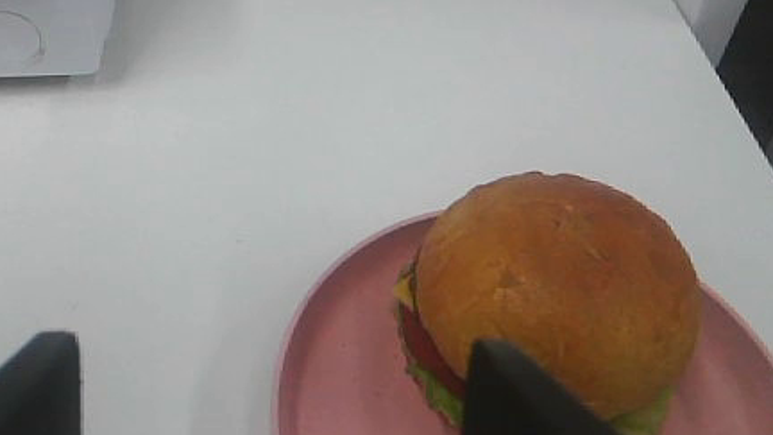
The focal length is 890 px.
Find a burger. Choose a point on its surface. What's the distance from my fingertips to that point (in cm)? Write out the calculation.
Where the fingertips would meet: pixel (281, 398), depth ~ 12.0 cm
Burger: pixel (557, 280), depth ~ 30.7 cm
Ahead = object depth - fingertip depth = 30.7 - 12.0 = 18.7 cm
Right of the fingertips ~ 9.5 cm
Down from the fingertips ~ 0.8 cm
Distance = sqrt(ahead**2 + right**2 + down**2) = sqrt(18.7**2 + 9.5**2 + 0.8**2) = 21.0 cm
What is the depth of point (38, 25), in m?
0.493
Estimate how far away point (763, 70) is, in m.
1.150
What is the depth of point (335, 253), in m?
0.442
